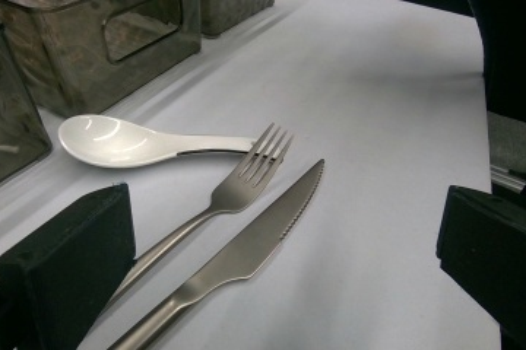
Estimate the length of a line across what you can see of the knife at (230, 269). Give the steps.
True span ≈ 1.7 cm
Opposite edges: (216, 254), (239, 279)
Span in pixels = √((239 − 216)² + (279 − 254)²) = 34 px
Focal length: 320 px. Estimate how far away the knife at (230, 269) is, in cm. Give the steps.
Depth = focal length × true span / span in pixels = 320 × 1.7 / 34 = 16.0 cm
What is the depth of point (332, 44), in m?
0.35
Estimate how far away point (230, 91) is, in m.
0.27
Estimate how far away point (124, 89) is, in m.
0.24
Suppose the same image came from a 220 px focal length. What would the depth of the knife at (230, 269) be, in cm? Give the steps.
Depth = focal length × true span / span in pixels = 220 × 1.7 / 34 = 11.0 cm
